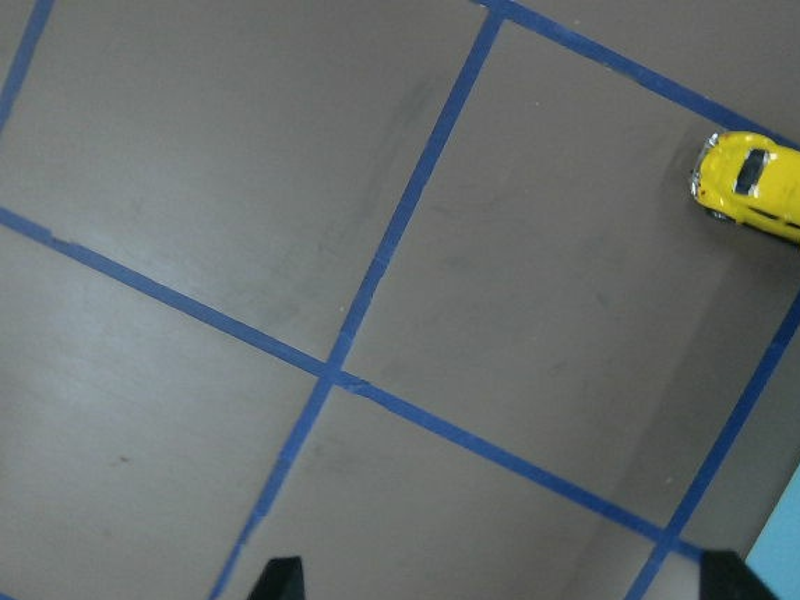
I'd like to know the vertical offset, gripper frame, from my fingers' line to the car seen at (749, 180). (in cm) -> up 12.0 centimeters
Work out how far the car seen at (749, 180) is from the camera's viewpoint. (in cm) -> ~35.6 centimeters
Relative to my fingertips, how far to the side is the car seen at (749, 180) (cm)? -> right 15.2 centimeters
